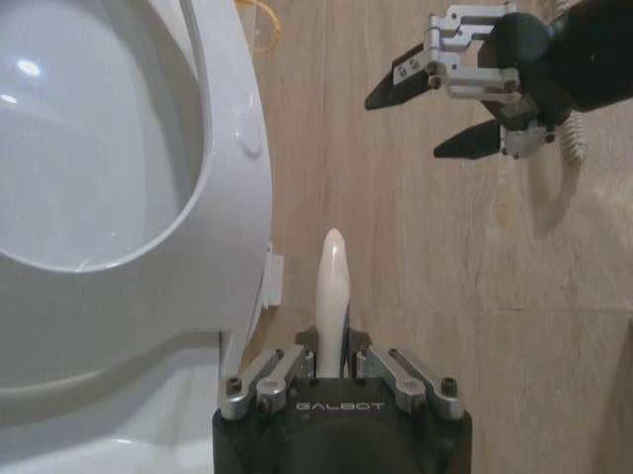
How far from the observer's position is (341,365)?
0.170m

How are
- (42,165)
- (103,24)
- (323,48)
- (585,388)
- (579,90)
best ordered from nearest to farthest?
(579,90) → (42,165) → (103,24) → (585,388) → (323,48)

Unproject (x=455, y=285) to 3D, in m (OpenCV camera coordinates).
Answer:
(0.218, 0.057, 0.515)

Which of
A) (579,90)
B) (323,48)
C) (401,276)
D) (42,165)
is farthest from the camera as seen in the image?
(323,48)

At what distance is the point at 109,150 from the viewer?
0.321 meters

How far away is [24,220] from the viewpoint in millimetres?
260

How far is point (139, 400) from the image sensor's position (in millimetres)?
286

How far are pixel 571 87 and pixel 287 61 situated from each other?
0.735 m

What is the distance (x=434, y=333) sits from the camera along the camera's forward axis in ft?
1.716

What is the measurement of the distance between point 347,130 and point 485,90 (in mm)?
504

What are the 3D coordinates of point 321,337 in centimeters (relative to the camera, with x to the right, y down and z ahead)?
(0.1, 4.0, 17.4)

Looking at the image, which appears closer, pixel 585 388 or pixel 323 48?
pixel 585 388

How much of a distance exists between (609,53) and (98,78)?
41.4 cm

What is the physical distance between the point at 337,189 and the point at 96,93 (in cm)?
44.5

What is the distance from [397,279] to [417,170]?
154 mm

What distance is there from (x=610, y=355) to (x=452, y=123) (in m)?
0.333

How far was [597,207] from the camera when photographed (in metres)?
0.426

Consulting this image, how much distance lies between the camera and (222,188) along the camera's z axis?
0.303m

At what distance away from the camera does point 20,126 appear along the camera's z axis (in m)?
0.268

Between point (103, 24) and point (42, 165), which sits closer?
point (42, 165)

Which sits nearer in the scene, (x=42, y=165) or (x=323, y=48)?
(x=42, y=165)

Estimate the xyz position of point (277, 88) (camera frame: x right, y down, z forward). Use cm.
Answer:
(-11.3, -29.5, 83.4)

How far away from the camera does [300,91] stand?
0.786m
